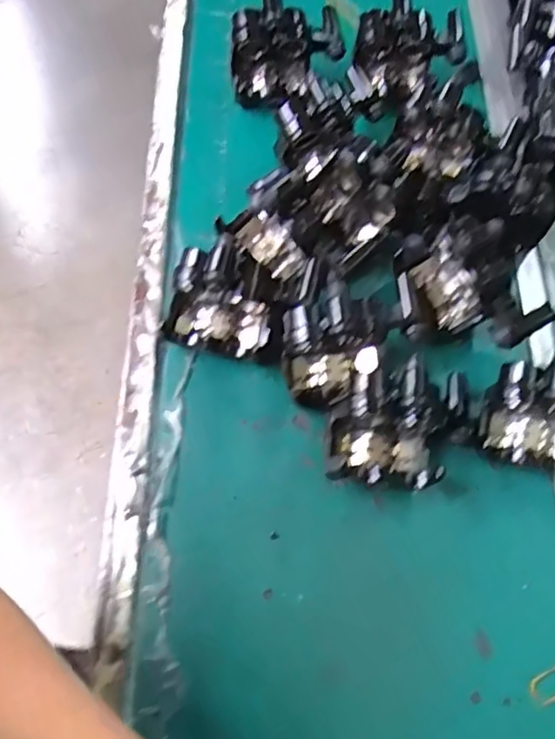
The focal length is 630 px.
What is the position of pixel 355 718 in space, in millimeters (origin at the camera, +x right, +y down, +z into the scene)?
(42, 191, 343)

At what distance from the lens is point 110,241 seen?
140.7cm

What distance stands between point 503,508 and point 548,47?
40.6cm

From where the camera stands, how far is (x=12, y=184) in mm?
1493

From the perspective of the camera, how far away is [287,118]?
1.519 ft

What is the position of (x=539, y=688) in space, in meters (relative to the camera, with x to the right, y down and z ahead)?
(0.147, 0.179, 0.349)

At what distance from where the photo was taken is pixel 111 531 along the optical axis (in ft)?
1.252

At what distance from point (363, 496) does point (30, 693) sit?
0.214 m

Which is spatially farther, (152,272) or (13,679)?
(152,272)

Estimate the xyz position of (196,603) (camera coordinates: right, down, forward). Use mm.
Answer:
(-47, 136, 369)

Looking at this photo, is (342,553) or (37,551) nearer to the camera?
(342,553)

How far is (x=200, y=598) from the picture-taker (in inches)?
14.56

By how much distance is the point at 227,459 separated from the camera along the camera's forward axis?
0.406 metres

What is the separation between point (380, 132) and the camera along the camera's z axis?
514 mm

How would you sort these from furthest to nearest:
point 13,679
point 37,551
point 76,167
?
point 76,167
point 37,551
point 13,679

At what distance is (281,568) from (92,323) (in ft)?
3.298

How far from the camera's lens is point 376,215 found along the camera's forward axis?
0.460 m

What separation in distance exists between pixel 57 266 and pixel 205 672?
1183mm

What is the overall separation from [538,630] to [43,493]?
0.958m

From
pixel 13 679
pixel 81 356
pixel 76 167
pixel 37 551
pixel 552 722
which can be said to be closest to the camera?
pixel 13 679

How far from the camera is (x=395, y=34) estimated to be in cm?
50.6

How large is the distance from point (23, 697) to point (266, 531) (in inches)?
6.55

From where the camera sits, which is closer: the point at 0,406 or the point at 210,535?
the point at 210,535
